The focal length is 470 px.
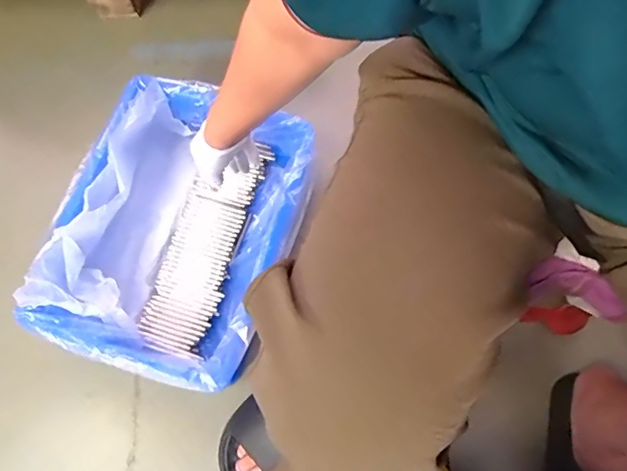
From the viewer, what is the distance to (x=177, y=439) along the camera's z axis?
669 millimetres

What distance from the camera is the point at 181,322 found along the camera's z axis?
26.89 inches

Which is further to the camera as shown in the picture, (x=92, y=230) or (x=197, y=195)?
(x=197, y=195)

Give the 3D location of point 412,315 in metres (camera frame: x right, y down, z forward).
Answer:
(0.056, 0.045, 0.267)

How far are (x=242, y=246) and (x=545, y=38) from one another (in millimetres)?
579

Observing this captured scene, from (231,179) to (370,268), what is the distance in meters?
0.51

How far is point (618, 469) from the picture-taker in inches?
23.00

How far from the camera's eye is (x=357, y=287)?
28.2 centimetres

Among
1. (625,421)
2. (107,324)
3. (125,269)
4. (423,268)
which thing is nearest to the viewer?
(423,268)

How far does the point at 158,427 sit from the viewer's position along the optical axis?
2.213 ft

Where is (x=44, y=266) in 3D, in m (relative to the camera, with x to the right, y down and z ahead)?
(-0.356, 0.041, 0.608)

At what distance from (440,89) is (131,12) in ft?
2.40

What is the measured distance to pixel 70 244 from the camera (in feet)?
2.08

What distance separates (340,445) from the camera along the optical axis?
24.7 cm

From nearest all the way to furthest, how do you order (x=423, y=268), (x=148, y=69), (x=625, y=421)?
(x=423, y=268) → (x=625, y=421) → (x=148, y=69)

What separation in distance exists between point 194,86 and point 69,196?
0.24m

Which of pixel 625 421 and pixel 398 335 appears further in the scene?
pixel 625 421

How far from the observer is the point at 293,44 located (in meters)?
0.40

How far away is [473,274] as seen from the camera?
0.927 feet

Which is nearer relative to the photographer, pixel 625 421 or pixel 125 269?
pixel 625 421

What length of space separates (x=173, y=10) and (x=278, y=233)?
58.0 cm

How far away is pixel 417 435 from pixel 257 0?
13.63 inches

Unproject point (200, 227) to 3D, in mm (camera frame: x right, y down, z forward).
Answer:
(-178, -13, 731)
